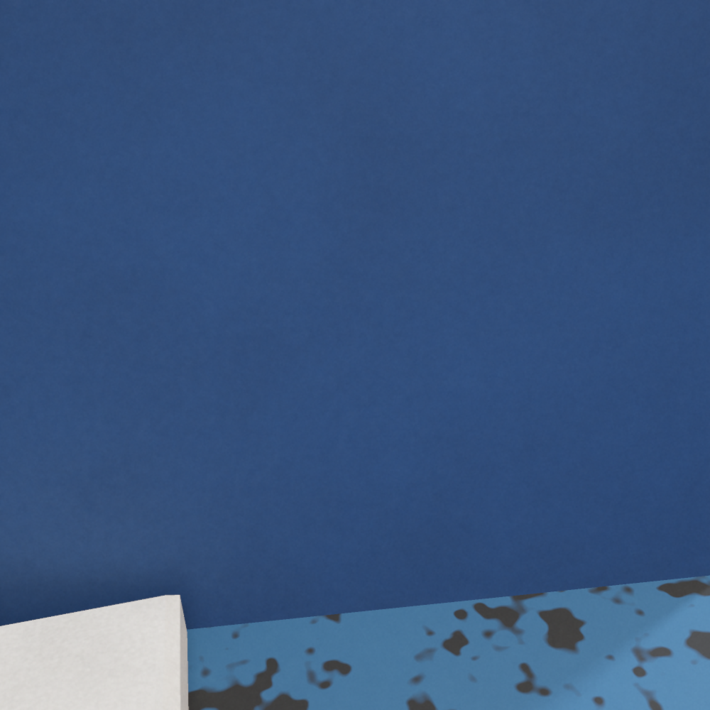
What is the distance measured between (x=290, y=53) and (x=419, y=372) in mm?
50

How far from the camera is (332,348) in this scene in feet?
0.397

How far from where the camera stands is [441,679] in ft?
0.410

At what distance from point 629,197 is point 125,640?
0.099m

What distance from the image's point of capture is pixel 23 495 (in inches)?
5.00

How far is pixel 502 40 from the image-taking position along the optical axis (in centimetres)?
10.6

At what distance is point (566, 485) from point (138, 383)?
71 mm

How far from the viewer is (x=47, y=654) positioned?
11.9 centimetres

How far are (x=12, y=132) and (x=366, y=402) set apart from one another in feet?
0.205

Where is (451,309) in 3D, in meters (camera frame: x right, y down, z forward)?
(0.014, -0.007, 0.120)

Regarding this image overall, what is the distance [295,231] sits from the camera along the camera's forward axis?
0.114 meters

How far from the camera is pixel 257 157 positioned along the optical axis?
0.359ft

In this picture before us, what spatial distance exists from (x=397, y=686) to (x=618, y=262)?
0.239 ft

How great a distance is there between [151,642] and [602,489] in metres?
0.076

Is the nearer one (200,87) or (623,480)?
(200,87)

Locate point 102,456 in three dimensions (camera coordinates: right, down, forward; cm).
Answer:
(-3.9, 1.6, 12.5)

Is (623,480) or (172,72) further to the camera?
(623,480)

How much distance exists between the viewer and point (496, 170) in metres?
0.112

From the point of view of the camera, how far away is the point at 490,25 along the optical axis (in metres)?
0.105

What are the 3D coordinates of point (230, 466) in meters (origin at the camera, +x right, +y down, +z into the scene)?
(-0.020, 0.018, 0.128)

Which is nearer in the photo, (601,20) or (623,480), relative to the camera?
(601,20)
